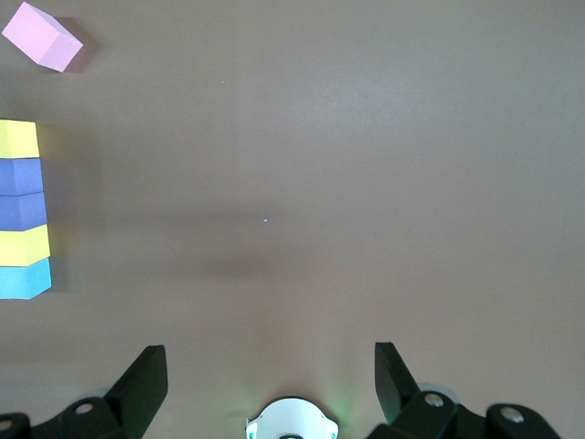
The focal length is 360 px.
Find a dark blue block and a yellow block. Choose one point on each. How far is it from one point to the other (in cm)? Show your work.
Dark blue block: pixel (21, 177), depth ≈ 58.0 cm
Yellow block: pixel (23, 249), depth ≈ 59.3 cm
Offset across the image ≈ 11.9 cm
Depth offset = 59.3 − 58.0 = 1.3 cm
Distance = √(offset across the image² + depth offset²) = √(11.9² + 1.3²) = 12.0 cm
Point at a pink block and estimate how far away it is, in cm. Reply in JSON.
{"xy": [33, 31], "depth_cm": 52.3}
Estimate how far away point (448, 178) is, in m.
0.624
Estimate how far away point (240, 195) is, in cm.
63.3
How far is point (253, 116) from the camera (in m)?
0.604
